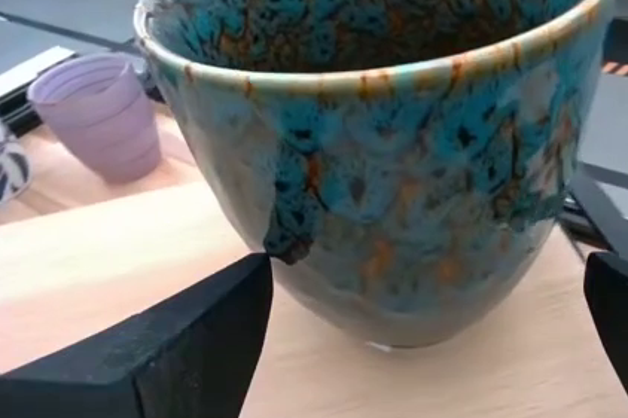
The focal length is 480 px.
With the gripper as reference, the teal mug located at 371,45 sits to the left.
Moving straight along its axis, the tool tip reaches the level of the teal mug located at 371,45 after 82 millimetres.
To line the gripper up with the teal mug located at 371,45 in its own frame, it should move 17 millimetres left and 43 millimetres up.
